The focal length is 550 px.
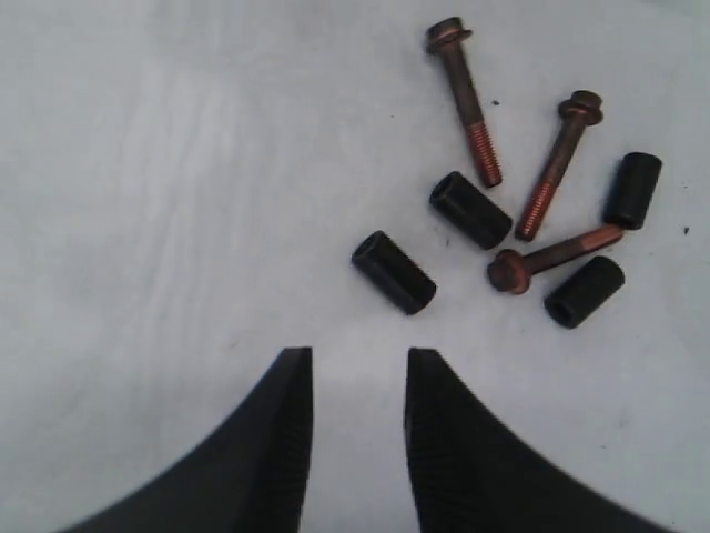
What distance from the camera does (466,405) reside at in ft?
0.296

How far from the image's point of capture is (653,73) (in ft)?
0.933

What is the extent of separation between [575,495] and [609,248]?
22.2 centimetres

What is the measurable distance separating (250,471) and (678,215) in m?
0.278

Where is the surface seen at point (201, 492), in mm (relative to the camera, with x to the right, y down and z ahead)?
(-19, 30, 66)

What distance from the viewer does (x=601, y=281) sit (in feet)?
0.804

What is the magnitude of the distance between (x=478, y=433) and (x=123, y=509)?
49 mm

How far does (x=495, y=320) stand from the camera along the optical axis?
24.0cm

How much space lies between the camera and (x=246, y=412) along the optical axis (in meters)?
0.088

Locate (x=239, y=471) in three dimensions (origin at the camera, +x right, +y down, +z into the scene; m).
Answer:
(-0.015, 0.030, 0.071)

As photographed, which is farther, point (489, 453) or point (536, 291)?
point (536, 291)

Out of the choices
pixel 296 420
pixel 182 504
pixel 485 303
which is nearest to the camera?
pixel 182 504

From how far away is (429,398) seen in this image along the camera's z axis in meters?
0.094

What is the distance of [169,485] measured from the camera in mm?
68

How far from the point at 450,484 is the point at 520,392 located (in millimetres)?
175

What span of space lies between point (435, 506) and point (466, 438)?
0.054 feet

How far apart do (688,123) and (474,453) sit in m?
0.280

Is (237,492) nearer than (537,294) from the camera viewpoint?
Yes

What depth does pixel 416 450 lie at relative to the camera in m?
0.104

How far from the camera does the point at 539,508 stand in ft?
0.207

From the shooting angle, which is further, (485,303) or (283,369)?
(485,303)

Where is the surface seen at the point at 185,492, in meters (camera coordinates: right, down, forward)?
(-0.020, 0.030, 0.066)

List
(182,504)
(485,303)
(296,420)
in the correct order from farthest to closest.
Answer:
(485,303) > (296,420) > (182,504)
